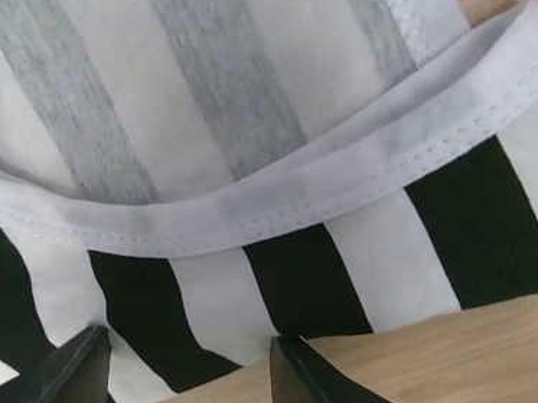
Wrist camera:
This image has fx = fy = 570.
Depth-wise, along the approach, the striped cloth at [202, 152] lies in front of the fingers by 2.2 centimetres.
